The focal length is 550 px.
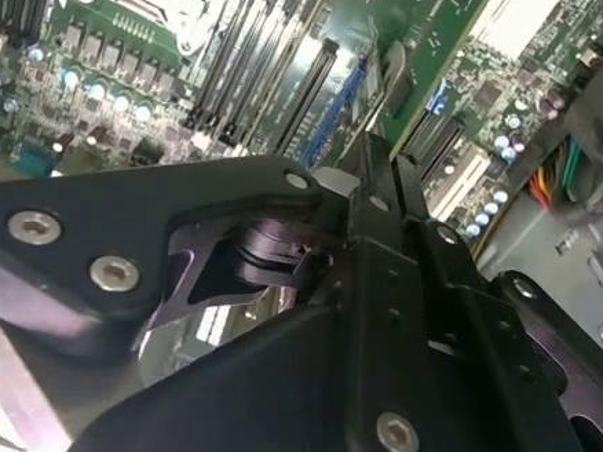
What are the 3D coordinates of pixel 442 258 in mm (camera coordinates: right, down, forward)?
(32, 7, 121)

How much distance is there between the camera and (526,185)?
0.961 feet

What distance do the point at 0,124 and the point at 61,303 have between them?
0.30 m

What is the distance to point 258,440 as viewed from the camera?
0.218 feet

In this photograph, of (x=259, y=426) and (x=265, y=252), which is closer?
(x=259, y=426)

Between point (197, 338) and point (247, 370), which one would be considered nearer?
point (247, 370)

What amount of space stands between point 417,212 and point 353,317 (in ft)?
0.22

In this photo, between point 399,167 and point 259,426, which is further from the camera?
point 399,167

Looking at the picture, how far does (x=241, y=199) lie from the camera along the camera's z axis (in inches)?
4.13

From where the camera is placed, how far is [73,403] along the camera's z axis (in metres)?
0.07

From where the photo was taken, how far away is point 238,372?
0.07m

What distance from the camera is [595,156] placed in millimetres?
231

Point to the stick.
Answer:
[388,81]

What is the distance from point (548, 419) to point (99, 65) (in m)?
0.29

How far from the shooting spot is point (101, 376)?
2.90 inches

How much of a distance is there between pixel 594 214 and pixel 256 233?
19.5 centimetres

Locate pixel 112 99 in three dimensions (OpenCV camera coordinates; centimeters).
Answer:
(-10.6, -7.1, 31.2)

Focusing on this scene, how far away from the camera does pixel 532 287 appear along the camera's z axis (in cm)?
12.4
